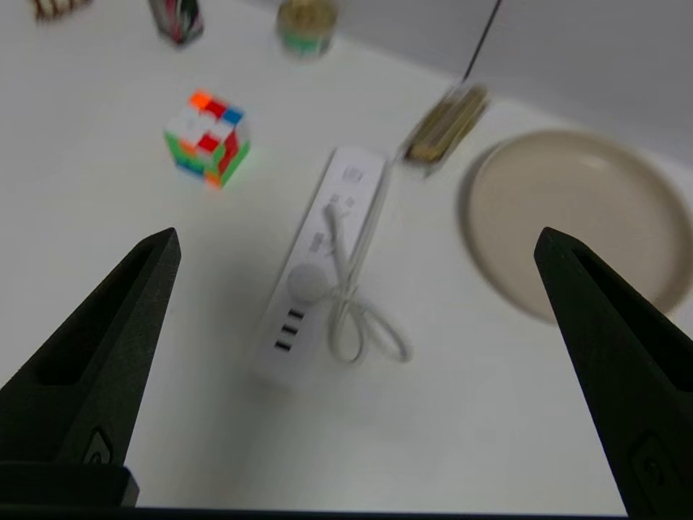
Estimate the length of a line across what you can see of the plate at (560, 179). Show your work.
Actual size ≈ 20.7 cm
Opposite edges: (464, 233), (689, 214)
Apparent size = sqrt((689 - 464)^2 + (233 - 214)^2) = 226 px
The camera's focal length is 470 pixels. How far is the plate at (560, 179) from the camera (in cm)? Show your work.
Depth = focal length * actual size / apparent size = 470 * 20.7 / 226 = 43.0 cm
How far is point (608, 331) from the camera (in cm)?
9.3
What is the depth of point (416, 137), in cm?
45.1
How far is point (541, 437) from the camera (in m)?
0.380
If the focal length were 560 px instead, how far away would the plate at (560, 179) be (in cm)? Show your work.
Depth = focal length * actual size / apparent size = 560 * 20.7 / 226 = 51.3 cm
